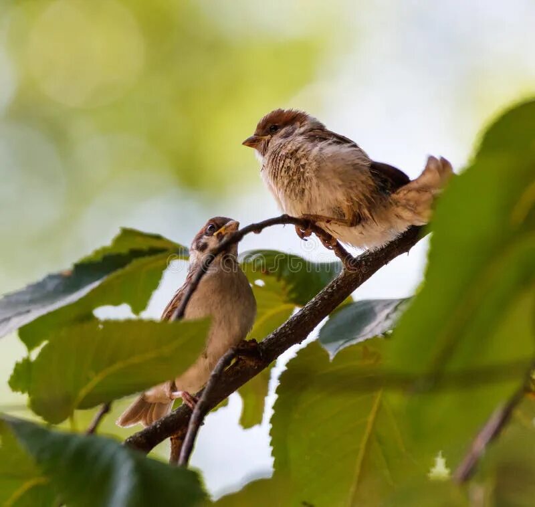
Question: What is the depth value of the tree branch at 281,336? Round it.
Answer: Estimated at 20 inches.

